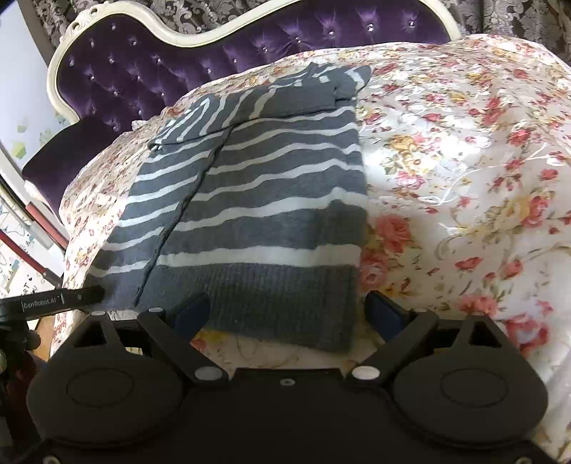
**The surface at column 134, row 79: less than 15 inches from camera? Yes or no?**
no

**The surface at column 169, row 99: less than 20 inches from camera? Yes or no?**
no

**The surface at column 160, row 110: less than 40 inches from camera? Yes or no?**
yes

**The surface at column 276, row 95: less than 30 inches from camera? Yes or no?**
yes

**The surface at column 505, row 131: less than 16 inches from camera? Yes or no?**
yes

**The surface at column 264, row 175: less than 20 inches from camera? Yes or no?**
yes

